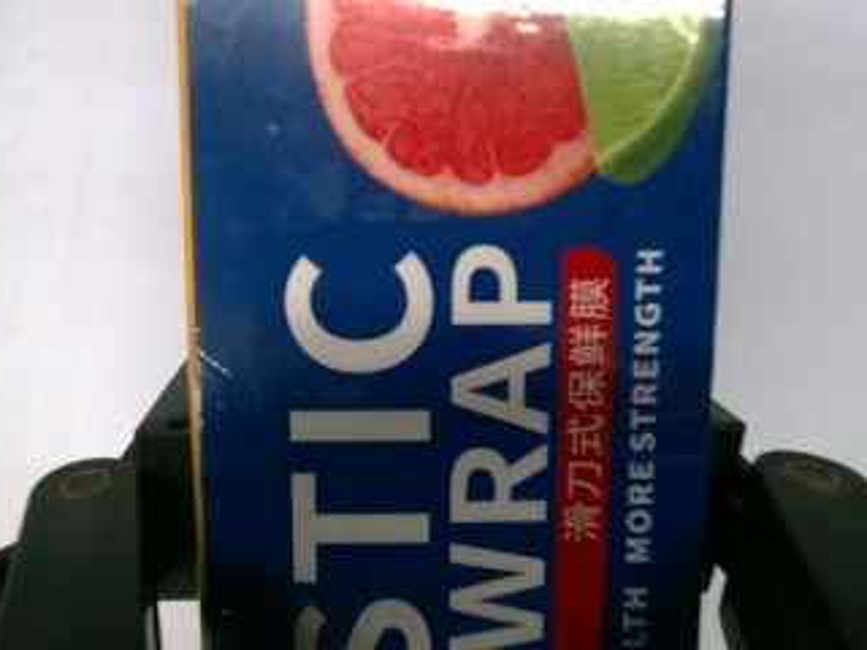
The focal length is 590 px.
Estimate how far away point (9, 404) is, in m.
0.206
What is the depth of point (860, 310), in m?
0.186
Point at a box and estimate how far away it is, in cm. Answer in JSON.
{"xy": [453, 356], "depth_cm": 5.2}
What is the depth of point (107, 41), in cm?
20.0
